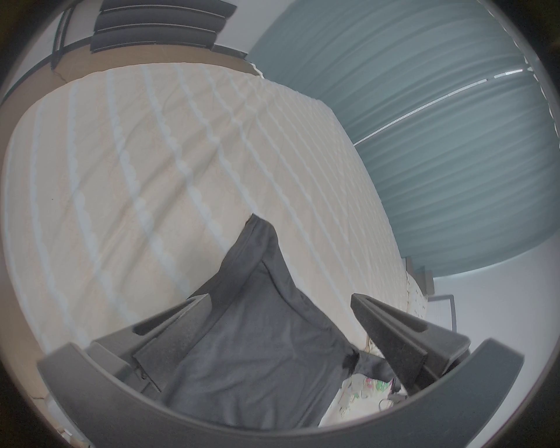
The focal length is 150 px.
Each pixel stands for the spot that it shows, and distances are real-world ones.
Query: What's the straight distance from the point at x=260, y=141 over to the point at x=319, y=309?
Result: 385 millimeters.
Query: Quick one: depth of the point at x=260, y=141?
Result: 315 millimeters.
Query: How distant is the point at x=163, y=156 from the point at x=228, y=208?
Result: 126 millimeters.
